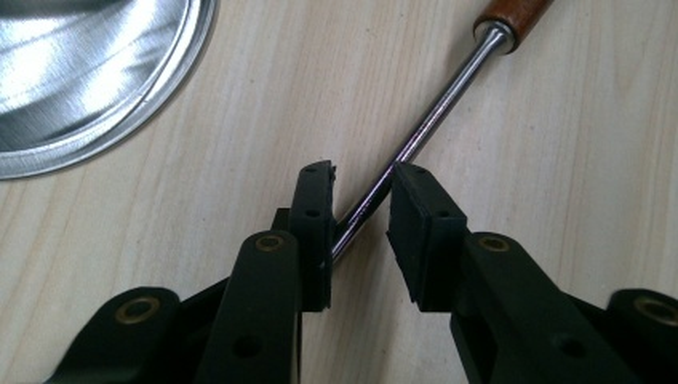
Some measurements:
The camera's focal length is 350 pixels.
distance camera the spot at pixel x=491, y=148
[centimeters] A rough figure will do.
~12 cm
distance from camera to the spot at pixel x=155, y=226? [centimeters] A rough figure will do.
~12 cm
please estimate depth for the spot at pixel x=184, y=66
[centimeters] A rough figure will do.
~12 cm
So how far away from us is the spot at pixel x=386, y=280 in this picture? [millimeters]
~118 mm
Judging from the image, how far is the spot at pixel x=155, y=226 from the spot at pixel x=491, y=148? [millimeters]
~121 mm
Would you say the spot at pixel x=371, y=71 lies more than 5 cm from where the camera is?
yes
